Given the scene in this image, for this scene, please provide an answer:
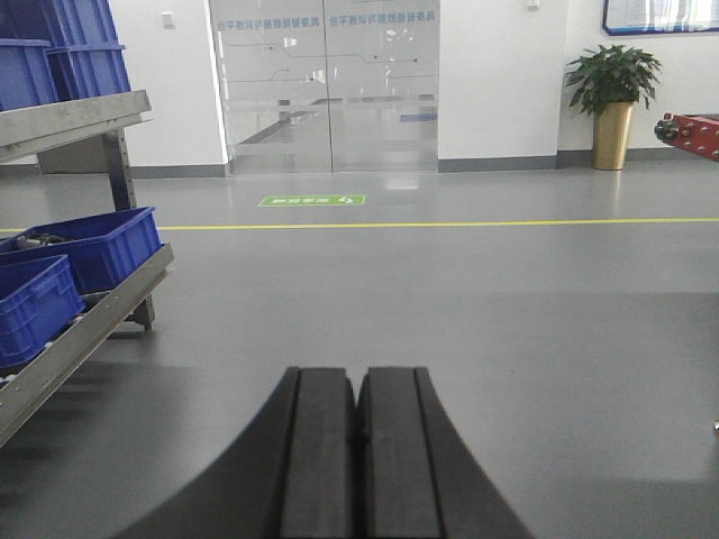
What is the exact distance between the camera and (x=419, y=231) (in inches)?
128.23

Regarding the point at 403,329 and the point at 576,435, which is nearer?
the point at 576,435

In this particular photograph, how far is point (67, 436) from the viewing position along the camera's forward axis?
64.44 inches

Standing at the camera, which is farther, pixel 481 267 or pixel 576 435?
pixel 481 267

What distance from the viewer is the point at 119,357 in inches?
80.06

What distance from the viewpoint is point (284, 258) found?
2.926 m

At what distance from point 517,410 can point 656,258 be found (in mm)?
1462

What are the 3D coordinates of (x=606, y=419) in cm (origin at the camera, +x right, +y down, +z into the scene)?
(68.8, 47.2, 163.4)

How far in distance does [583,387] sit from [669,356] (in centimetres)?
37.2

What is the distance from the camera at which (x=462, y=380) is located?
1835 mm

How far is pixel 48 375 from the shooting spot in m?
1.316

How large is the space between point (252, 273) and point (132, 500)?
1436 mm

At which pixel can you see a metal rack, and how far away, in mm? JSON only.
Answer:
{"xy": [84, 316], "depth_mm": 1466}

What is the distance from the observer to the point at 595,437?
156.6 cm

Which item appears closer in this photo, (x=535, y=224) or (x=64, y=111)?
(x=64, y=111)

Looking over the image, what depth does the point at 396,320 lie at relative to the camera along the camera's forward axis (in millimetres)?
2231

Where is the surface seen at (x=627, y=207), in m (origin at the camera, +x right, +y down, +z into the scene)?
(1.617, -0.216, 3.532)

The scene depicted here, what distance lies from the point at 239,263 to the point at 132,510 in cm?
161.3
